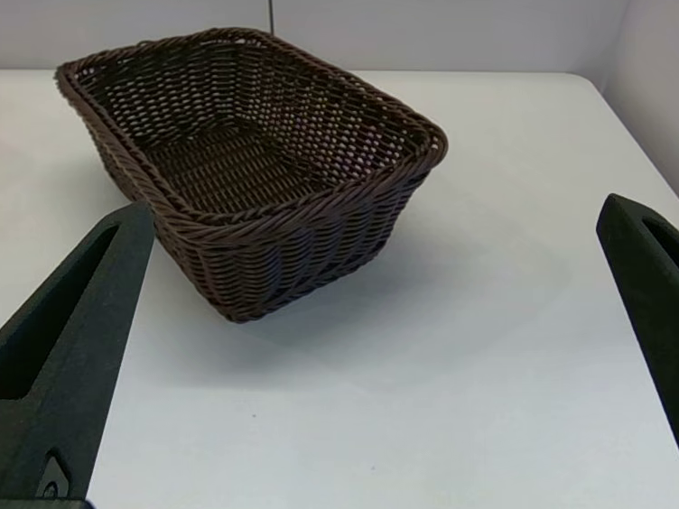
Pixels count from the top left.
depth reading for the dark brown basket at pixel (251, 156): 500 millimetres
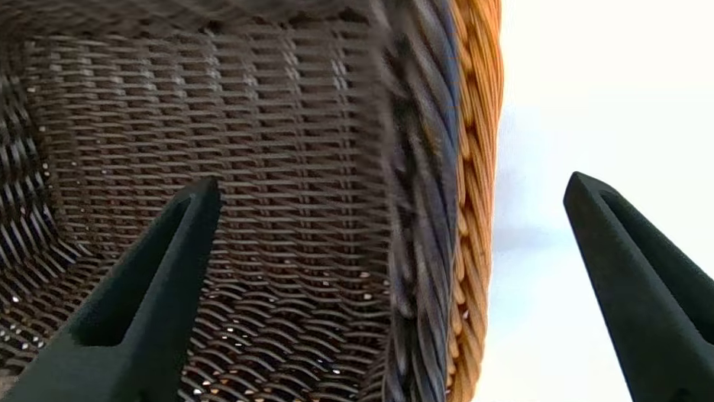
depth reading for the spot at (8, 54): 304 millimetres
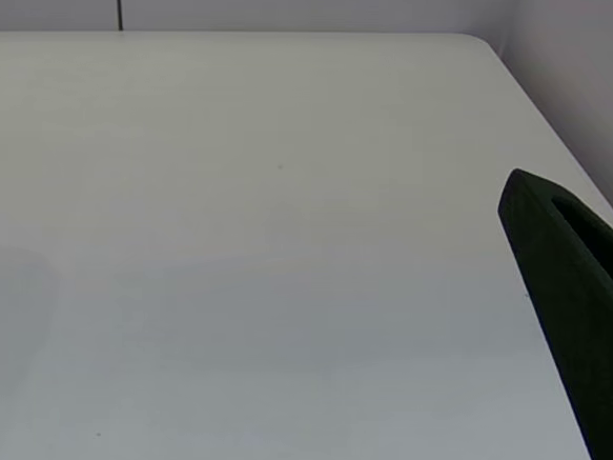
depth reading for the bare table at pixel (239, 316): 369 millimetres
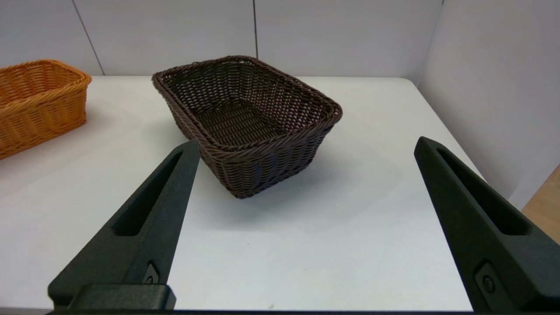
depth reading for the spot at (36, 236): 325 millimetres
